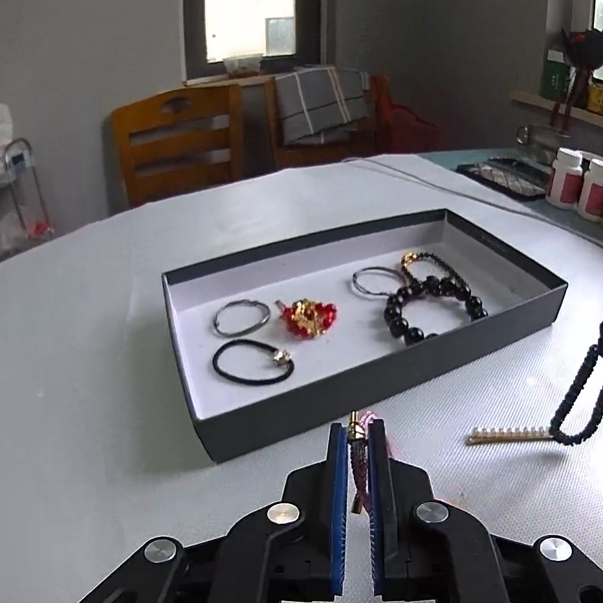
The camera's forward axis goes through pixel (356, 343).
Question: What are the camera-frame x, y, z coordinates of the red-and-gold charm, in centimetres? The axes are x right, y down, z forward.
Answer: (-3.9, -1.6, 30.8)

